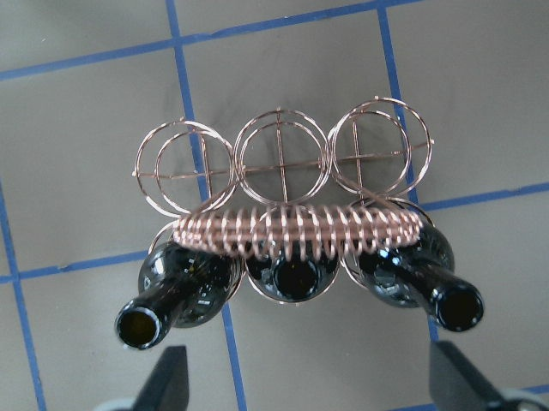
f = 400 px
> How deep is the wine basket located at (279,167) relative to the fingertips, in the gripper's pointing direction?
Roughly 30.7 centimetres ahead of the tips.
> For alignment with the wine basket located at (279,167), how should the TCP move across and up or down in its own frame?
It's 1.0 centimetres left and 7.4 centimetres up.
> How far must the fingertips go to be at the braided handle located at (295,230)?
About 5.4 centimetres straight-line.
